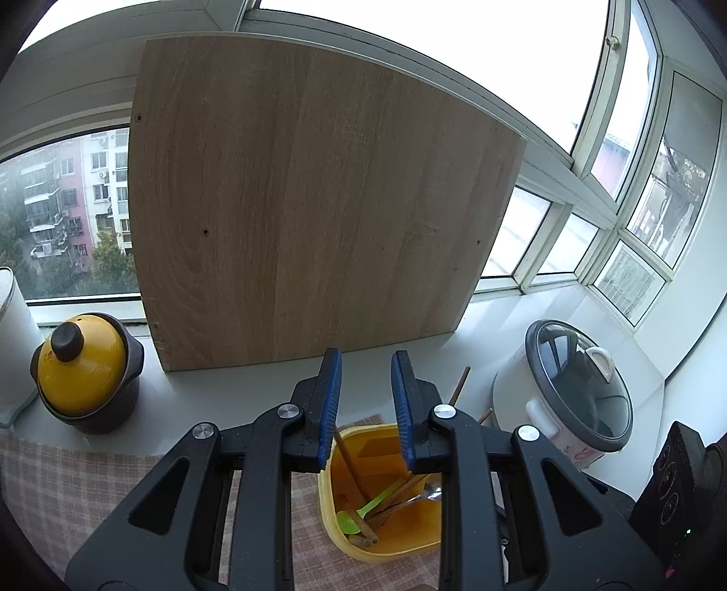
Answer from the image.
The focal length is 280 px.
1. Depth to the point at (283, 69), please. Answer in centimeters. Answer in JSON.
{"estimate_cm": 19.9}
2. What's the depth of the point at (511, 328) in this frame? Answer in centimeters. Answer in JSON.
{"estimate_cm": 66.0}
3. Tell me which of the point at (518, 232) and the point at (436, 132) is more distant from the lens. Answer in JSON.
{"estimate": "point at (518, 232)"}
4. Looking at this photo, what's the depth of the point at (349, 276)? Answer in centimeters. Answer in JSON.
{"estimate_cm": 37.3}
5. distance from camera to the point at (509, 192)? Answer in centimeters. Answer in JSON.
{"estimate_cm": 42.6}
